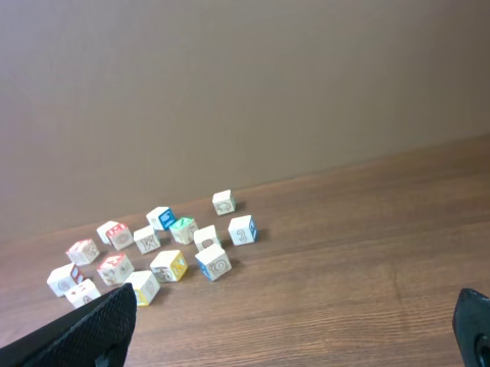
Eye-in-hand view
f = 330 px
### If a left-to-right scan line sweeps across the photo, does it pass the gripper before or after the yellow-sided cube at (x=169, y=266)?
After

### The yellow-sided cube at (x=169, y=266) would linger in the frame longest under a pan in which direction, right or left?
Left

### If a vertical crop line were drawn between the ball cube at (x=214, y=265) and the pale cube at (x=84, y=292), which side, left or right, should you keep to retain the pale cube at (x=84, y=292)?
Left

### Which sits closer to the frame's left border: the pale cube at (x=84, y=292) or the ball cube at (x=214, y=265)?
The pale cube

